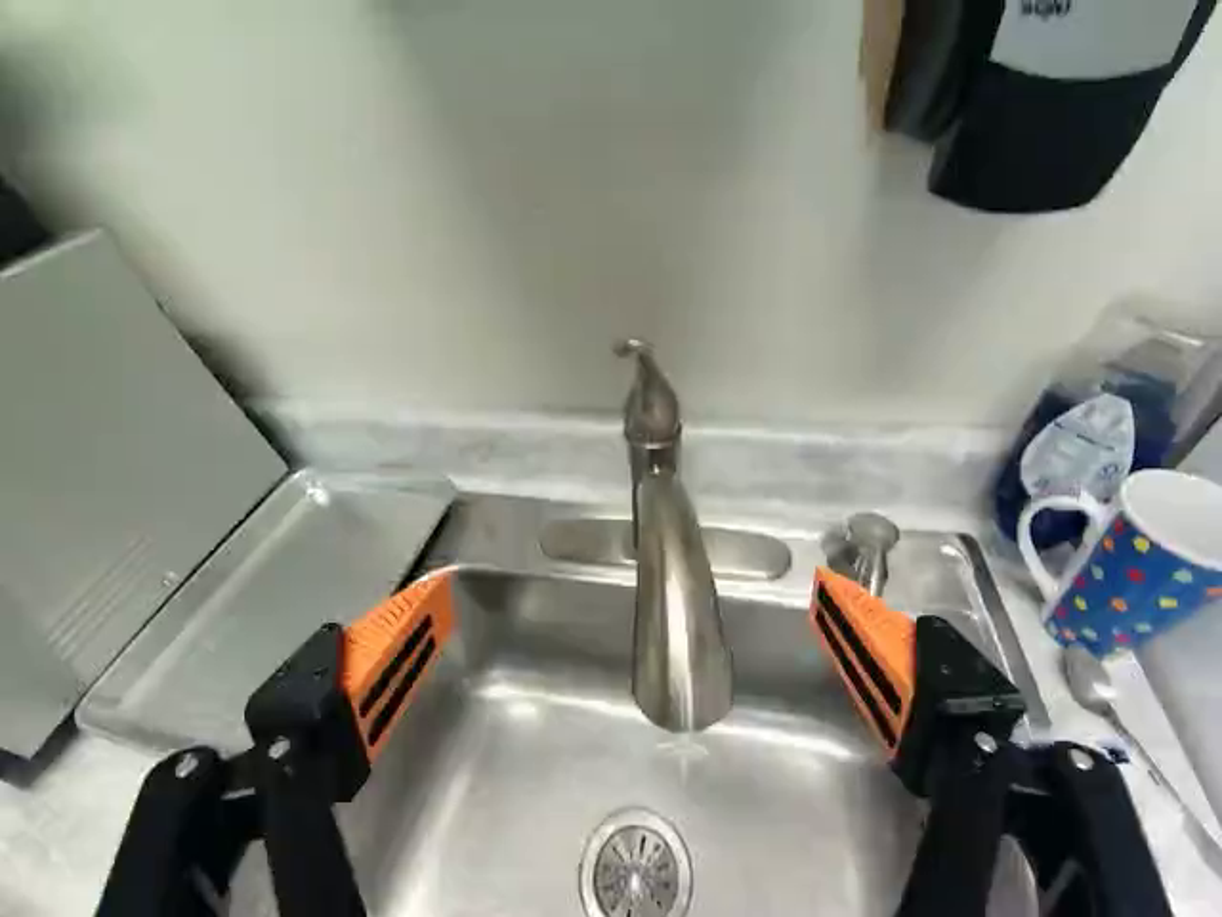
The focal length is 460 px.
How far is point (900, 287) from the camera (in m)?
0.363
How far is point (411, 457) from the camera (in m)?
0.573
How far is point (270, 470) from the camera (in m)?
0.555
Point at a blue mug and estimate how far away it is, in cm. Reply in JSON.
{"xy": [1131, 568], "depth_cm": 29.9}
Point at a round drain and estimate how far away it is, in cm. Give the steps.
Position in the image: (638, 868)
Edge pixels: (581, 862), (690, 862)
Size in the image = 690 - 581 = 109 px
Physical size ≈ 11.3 cm
Depth = focal length × physical size / size in the image = 460 × 11.3 / 109 = 47.7 cm
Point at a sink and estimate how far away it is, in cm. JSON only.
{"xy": [526, 763], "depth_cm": 53.3}
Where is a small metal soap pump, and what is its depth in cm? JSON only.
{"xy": [871, 549], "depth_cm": 40.5}
